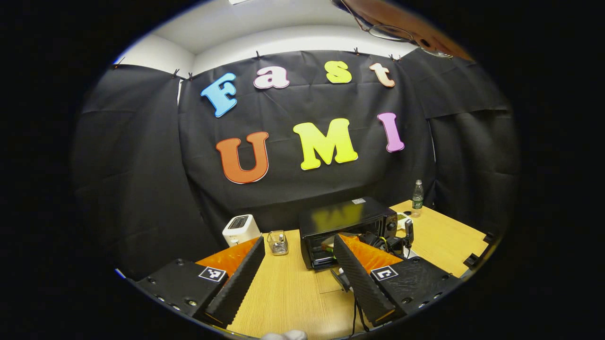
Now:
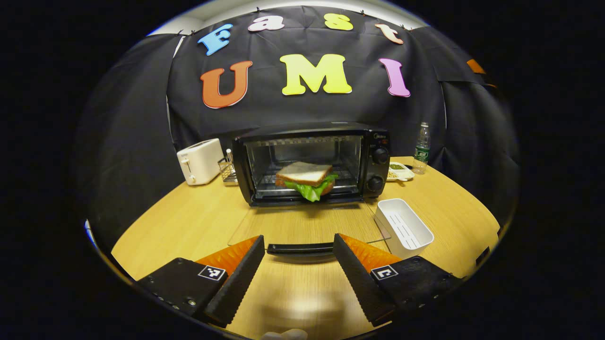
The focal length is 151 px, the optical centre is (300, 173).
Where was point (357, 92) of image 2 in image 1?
[362, 157]
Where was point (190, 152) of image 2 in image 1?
[238, 234]
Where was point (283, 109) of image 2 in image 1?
[303, 183]
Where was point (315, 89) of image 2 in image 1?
[328, 162]
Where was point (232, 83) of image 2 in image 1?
[253, 158]
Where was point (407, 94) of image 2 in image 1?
[402, 147]
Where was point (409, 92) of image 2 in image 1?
[403, 145]
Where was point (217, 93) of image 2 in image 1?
[239, 167]
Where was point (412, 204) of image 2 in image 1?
[413, 245]
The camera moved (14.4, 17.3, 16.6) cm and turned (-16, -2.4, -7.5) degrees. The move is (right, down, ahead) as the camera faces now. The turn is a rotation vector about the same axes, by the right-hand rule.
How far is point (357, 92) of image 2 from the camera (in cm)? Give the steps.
Match in image 1: (362, 157)
Lens distortion: too large to triangulate
Depth by eye ≈ 59.9 cm
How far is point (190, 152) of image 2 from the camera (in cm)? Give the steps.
Match in image 1: (238, 234)
Lens distortion: too large to triangulate
Depth by eye ≈ 43.0 cm
